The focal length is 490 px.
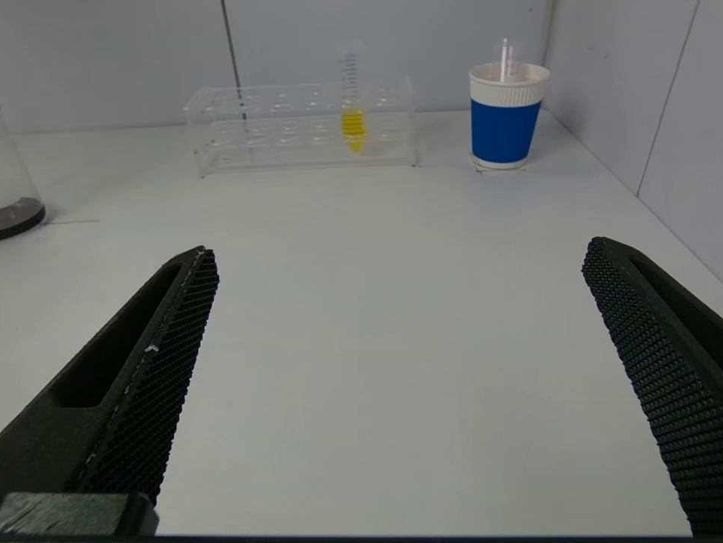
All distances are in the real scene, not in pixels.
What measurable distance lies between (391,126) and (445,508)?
419 mm

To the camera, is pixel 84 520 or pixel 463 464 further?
pixel 463 464

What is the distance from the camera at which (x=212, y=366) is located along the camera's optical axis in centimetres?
30.4

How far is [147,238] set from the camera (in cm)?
43.5

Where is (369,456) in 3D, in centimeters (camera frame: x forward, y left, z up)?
(24.9, -0.4, -9.4)

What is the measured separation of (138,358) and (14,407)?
10.47 inches

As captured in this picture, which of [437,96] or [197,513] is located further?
[437,96]

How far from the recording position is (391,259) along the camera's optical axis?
39.1cm

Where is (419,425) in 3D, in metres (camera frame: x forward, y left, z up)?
(0.263, -0.031, -0.083)

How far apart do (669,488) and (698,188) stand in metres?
0.247

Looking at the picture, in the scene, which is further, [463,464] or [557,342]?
[557,342]

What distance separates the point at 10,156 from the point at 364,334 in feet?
1.193

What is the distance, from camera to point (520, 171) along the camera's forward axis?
0.508 meters

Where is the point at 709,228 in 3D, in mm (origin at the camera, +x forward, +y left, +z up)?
(363, -260, 32)

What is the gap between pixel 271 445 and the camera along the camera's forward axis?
0.257 meters

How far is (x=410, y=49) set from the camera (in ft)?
2.068

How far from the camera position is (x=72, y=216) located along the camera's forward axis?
477 mm

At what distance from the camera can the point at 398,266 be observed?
1.255ft

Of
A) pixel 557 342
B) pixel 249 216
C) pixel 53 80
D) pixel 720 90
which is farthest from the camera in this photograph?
pixel 53 80

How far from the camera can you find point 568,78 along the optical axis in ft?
1.927

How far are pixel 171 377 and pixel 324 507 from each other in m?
0.161

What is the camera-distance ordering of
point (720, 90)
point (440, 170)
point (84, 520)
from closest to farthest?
1. point (84, 520)
2. point (720, 90)
3. point (440, 170)

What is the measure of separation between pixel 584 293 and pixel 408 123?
0.287 metres
